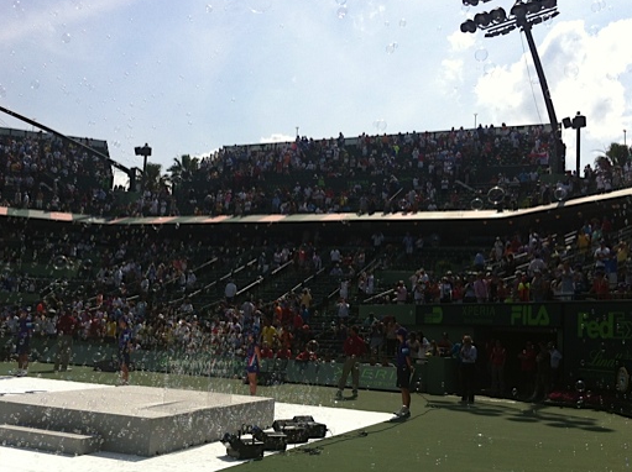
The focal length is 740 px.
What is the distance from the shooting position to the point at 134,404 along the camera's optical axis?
11.5 m

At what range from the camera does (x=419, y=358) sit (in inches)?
824

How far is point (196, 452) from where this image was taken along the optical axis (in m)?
10.7

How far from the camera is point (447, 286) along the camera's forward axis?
23422 millimetres

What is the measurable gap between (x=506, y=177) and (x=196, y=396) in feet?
72.7

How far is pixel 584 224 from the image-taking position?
26.0 metres

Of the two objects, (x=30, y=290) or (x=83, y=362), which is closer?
(x=83, y=362)

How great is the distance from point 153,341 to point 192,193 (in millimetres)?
14053

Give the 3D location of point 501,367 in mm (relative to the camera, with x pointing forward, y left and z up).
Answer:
(20702, -5099, -3627)

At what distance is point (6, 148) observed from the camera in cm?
4068

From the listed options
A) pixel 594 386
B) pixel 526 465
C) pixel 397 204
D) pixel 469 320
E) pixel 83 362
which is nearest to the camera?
pixel 526 465

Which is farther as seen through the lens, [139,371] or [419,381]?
[139,371]

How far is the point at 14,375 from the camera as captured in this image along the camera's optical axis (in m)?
21.3

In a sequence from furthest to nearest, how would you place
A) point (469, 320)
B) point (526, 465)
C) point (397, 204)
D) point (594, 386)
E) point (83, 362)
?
point (397, 204) → point (83, 362) → point (469, 320) → point (594, 386) → point (526, 465)

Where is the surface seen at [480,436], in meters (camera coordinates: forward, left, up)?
(13.09, -2.86, -3.51)

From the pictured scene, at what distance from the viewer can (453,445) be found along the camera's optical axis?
39.4 ft

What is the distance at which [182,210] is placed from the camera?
36.5 meters

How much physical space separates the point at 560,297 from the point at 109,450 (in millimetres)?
13093

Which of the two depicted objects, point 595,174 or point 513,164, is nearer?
point 595,174

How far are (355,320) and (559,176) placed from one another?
31.8 ft

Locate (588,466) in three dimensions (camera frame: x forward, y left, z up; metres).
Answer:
(10.54, -3.79, -3.22)

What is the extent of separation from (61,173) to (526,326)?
29693 mm

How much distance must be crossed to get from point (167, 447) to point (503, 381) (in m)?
13.1
